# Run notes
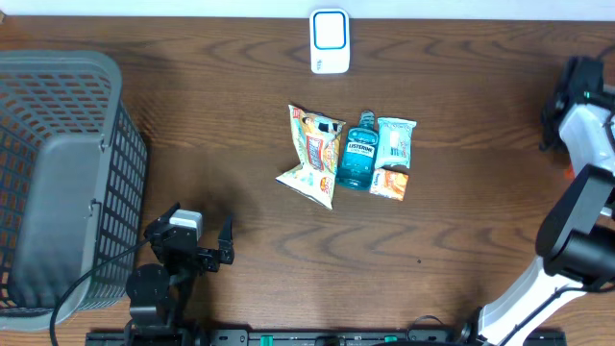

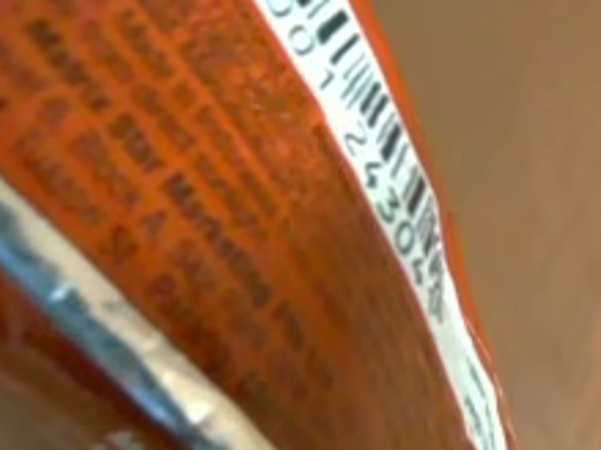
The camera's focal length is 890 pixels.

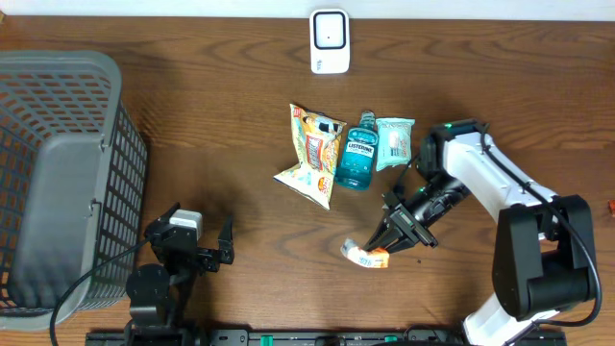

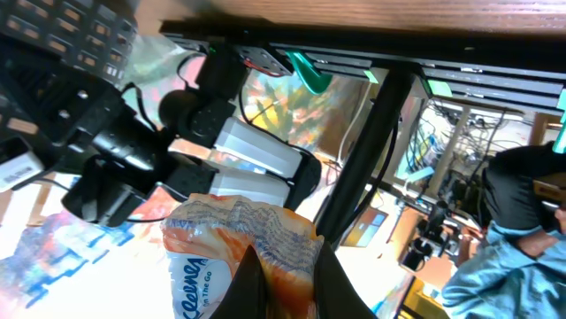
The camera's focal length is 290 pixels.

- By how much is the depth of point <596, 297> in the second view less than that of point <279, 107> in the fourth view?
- 123.8 centimeters
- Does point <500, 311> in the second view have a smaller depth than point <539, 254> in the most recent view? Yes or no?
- yes
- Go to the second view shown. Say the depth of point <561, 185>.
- 20.9 centimeters
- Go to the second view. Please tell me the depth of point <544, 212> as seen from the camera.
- 20.5 centimeters
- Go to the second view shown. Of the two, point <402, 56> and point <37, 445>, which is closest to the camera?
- point <37, 445>
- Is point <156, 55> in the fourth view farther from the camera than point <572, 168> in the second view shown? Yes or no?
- yes
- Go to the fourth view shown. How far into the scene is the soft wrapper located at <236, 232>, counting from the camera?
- 9.1 centimeters
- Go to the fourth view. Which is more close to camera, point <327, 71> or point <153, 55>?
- point <327, 71>
